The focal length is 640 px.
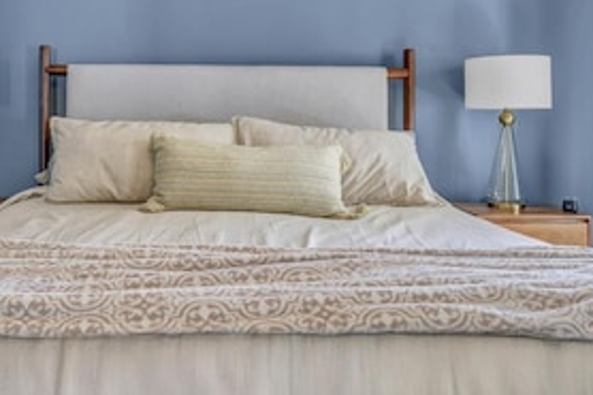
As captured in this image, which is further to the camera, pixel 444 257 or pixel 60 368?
pixel 444 257

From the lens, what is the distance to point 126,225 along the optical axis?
7.21 ft

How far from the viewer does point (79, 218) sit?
2.29m

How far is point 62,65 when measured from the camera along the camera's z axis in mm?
3172

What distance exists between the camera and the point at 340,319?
1227 mm

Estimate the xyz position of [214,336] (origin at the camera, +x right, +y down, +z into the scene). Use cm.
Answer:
(-16, 25, 121)

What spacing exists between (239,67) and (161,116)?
0.48 m

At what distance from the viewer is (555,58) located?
3508 millimetres

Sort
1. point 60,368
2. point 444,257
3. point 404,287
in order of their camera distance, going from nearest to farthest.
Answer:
point 60,368 → point 404,287 → point 444,257

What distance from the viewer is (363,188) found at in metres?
2.83

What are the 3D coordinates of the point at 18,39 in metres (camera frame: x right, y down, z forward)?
(-1.49, -0.84, 3.18)

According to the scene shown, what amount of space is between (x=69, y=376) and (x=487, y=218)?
2.28m

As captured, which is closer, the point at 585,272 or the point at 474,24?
the point at 585,272

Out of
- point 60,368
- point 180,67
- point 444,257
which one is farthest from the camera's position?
point 180,67

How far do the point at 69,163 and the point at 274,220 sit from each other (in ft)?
3.26

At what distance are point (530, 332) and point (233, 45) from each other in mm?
2430

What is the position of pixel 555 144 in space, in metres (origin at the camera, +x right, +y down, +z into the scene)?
(1.37, -0.30, 3.56)

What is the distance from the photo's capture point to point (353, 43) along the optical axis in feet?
11.1

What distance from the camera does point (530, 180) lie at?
358cm

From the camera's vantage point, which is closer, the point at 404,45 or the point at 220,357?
the point at 220,357

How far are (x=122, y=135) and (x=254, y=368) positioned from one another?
179cm

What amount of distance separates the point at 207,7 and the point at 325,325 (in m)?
2.45

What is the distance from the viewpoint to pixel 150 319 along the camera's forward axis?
1193 mm
